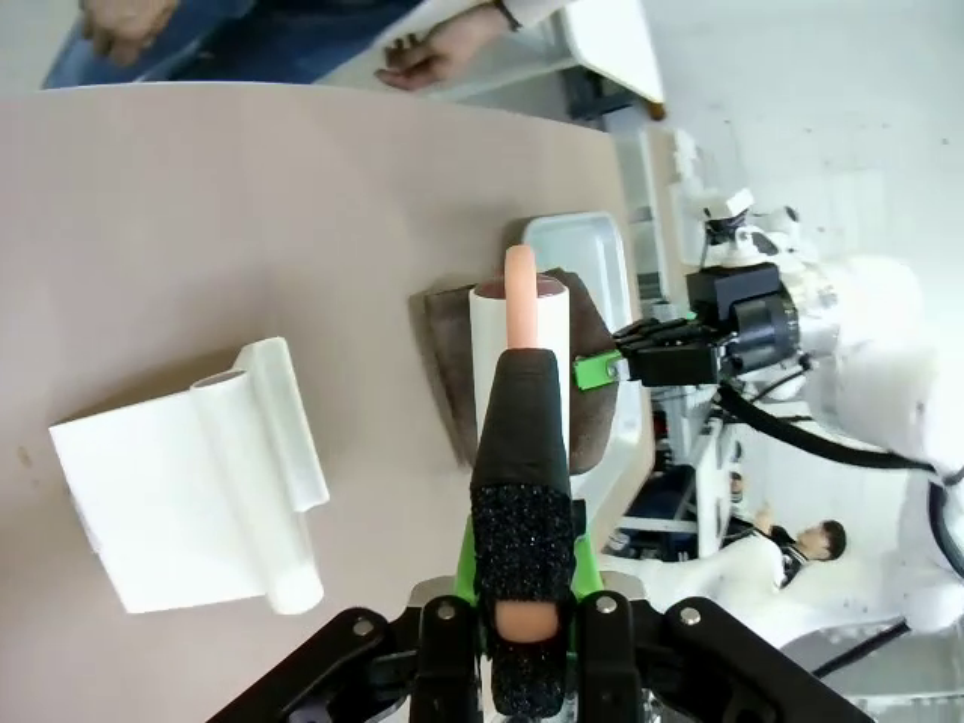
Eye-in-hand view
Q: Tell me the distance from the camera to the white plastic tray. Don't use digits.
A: Seventy-three centimetres
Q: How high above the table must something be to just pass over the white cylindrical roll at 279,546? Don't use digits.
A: Nine centimetres
